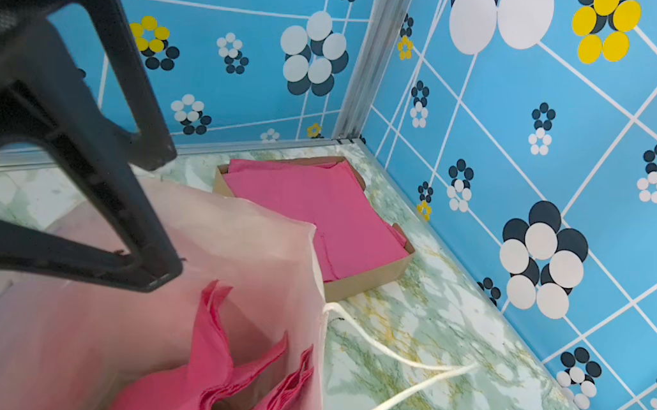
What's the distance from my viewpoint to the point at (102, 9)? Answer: The point at (102, 9) has a depth from the camera of 0.185 m.
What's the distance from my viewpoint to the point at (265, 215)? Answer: The point at (265, 215) has a depth from the camera of 0.285 m.
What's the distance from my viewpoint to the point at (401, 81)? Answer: The point at (401, 81) has a depth from the camera of 0.820 m.
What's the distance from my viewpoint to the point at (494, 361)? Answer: The point at (494, 361) has a depth from the camera of 0.579 m.
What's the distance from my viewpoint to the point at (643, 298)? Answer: The point at (643, 298) has a depth from the camera of 0.493 m.
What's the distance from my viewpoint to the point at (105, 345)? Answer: The point at (105, 345) has a depth from the camera of 0.348 m.
